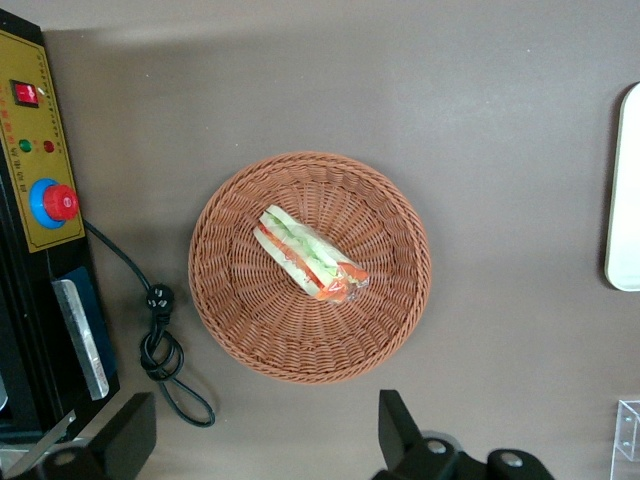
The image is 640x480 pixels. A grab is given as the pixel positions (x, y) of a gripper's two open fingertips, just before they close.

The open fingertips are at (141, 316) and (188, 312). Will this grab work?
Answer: Yes

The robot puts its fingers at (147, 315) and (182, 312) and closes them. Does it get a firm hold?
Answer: Yes

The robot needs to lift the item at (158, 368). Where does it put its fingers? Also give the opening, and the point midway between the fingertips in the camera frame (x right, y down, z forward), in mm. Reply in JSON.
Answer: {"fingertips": [[141, 318], [186, 319]], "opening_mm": 65, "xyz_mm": [-224, 104, 546]}

